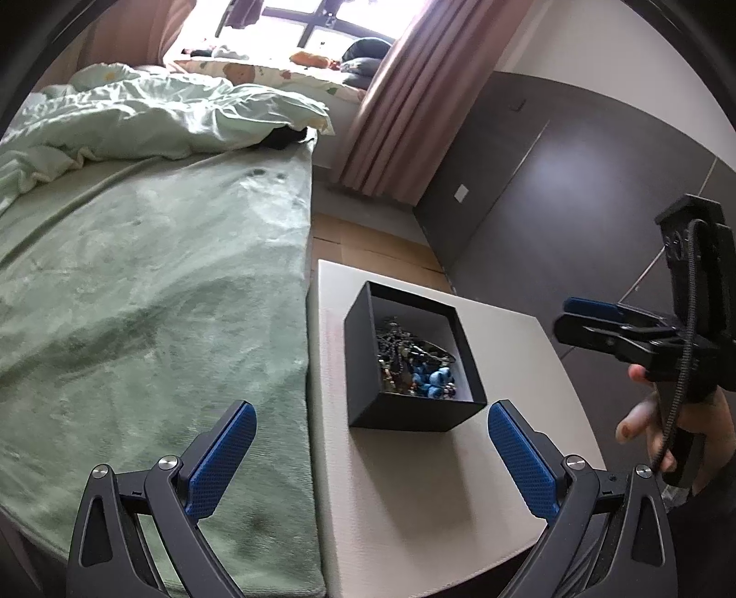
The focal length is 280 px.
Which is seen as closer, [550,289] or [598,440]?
[598,440]

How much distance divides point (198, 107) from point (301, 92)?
109.3 centimetres

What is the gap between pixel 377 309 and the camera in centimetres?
27.3

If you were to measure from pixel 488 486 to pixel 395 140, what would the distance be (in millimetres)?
1604

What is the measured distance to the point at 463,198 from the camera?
1316 mm

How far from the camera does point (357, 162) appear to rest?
4.698 ft

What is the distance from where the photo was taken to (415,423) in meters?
0.220

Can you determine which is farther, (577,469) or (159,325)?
(159,325)

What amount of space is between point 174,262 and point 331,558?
0.299m

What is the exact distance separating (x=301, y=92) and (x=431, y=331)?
1.596 m

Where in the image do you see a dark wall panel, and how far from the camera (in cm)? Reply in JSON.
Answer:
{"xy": [575, 193], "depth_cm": 71.6}

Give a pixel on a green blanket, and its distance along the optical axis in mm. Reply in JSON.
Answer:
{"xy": [152, 295], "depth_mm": 202}

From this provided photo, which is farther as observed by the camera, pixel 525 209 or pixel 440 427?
pixel 525 209

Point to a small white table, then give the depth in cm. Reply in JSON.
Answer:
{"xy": [414, 497], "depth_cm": 19.0}

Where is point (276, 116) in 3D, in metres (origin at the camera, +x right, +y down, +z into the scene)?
(-0.228, -0.495, 0.529)

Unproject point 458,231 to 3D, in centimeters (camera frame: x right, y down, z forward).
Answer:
(44.4, -44.5, 133.2)

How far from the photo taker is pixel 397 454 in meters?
0.213

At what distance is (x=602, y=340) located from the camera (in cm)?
11.8

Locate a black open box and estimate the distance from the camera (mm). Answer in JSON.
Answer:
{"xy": [405, 405], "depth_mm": 193}

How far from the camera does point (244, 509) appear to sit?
0.139m

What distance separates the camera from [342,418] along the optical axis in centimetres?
21.6
